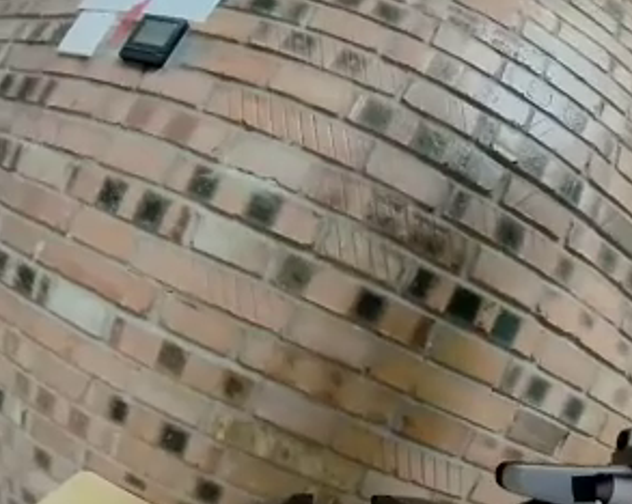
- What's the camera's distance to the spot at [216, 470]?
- 40.0 cm.
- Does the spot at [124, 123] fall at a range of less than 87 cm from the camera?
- Yep.
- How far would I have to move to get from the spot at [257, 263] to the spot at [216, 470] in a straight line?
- 31.5 cm.
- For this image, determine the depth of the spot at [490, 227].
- 43.2 cm.
